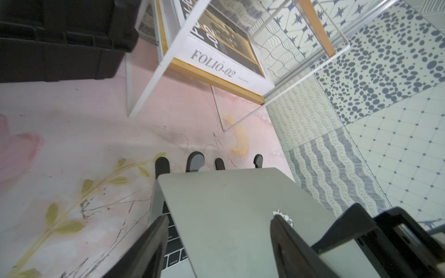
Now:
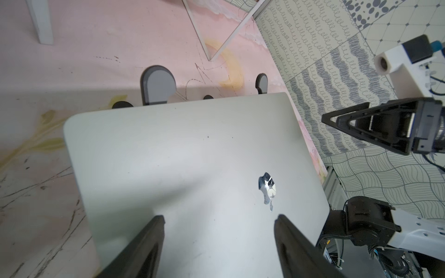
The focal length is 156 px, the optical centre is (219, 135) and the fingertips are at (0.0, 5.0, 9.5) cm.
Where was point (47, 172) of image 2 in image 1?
[113, 199]
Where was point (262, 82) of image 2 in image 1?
[259, 160]
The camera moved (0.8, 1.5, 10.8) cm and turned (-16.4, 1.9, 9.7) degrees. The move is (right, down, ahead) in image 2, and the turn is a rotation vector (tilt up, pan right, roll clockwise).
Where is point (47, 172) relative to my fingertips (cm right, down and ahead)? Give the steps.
In image 1: (113, 199)
Lens distortion: small
With the camera's turn undone = (113, 199) rotated by (16.4, -1.9, -9.7) degrees = (123, 168)
Shift in x = 123 - 47 = 76 px
Pixels from centre = 123 - 219 = -96 px
Depth = (focal length × move right - pixels from centre × move ahead) / shift = (156 × 0.8 - (-96) × 10.8) / 76 = (124.8 - (-1036.8)) / 76 = 1161.6 / 76 = 15.3 cm
Right of the camera ≈ -17.0 cm
Down from the camera ≈ 3.5 cm
Offset = (right, down, depth) - fingertips = (-17.0, 3.5, 15.3) - (0.0, 5.0, 9.5) = (-17.0, -1.5, 5.8) cm
Between the fingers? no
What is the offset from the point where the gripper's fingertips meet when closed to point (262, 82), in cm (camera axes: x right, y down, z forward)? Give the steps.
In image 1: (259, 160)
Lens distortion: small, but non-square pixels can throw off triangulation
Estimated depth ≈ 24.5 cm
Right of the camera ≈ 6.8 cm
Down from the camera ≈ -7.9 cm
Offset = (right, down, depth) - fingertips = (6.8, -7.9, 24.5) - (0.0, 5.0, 9.5) = (6.8, -12.9, 15.0) cm
Between the fingers? no
